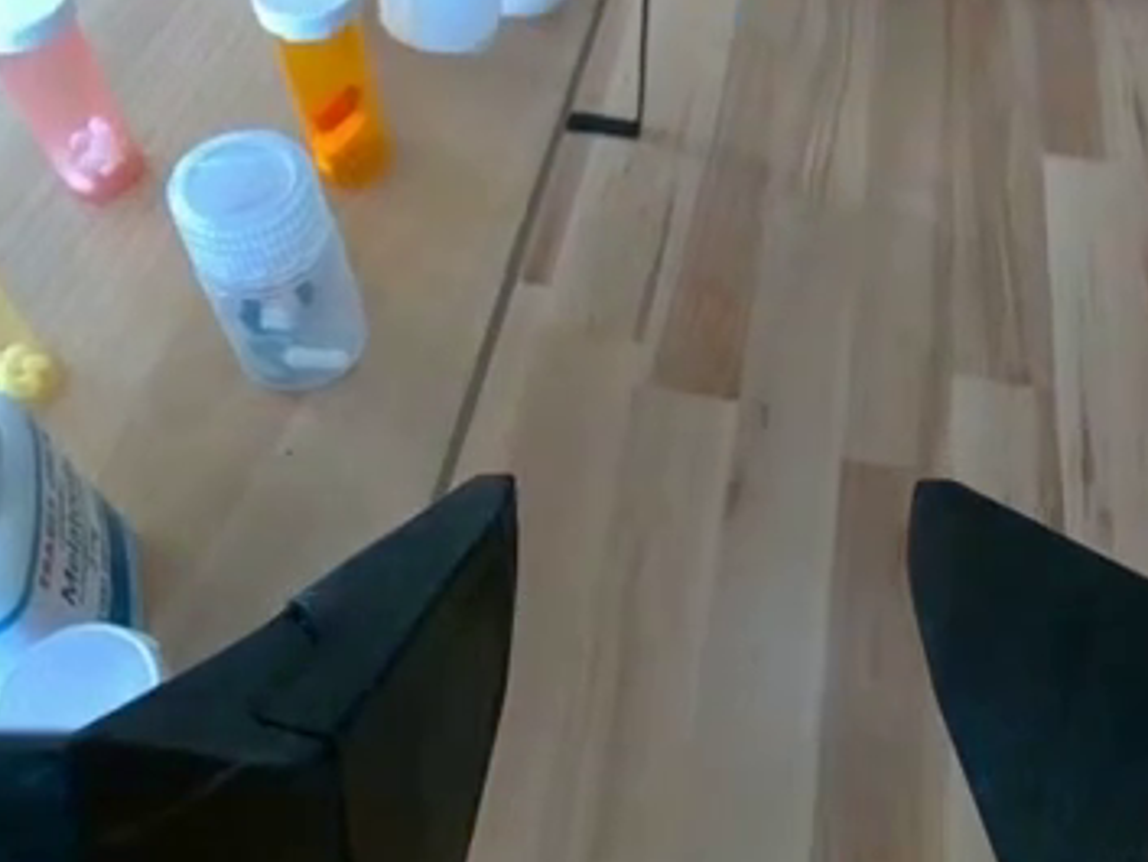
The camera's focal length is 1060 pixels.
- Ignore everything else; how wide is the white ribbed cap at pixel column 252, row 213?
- 3.0 centimetres
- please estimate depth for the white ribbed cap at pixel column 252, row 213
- 22.6 centimetres
